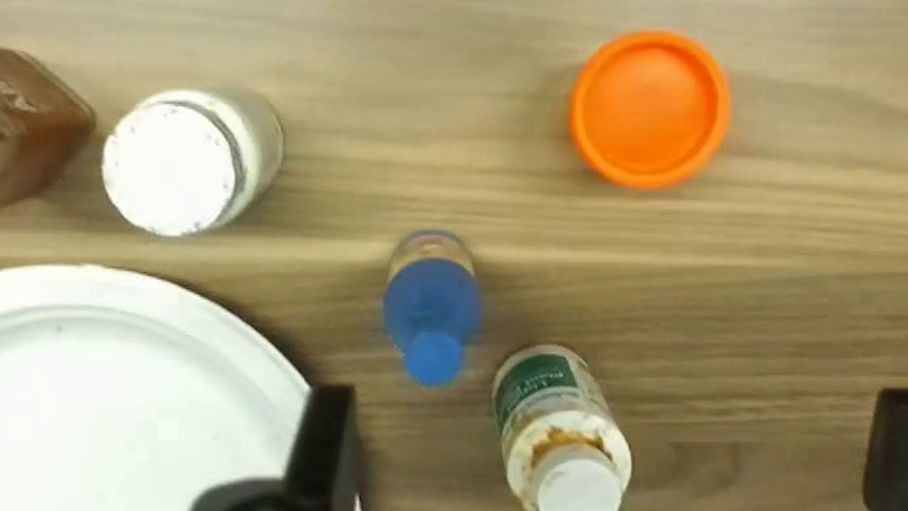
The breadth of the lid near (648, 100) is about 0.051 m.
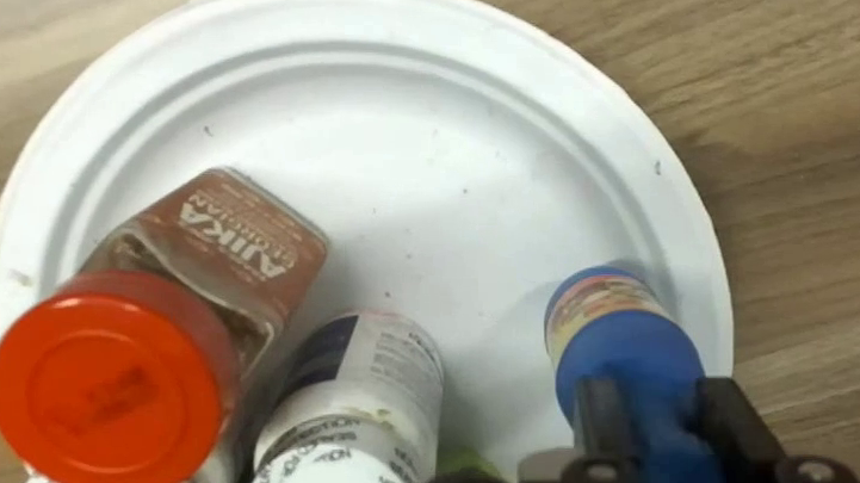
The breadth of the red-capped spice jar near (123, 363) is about 0.038 m.
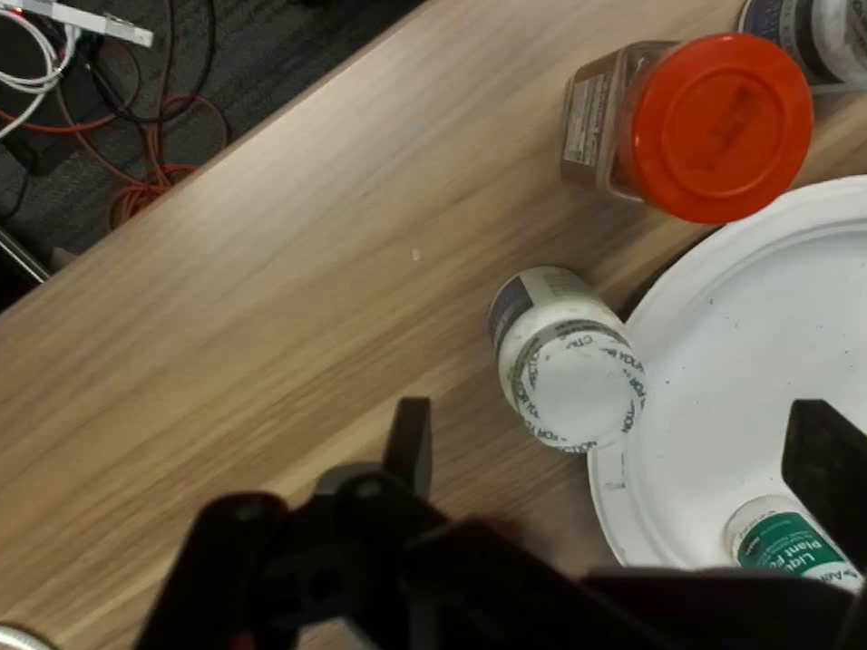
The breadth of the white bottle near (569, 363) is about 0.041 m.
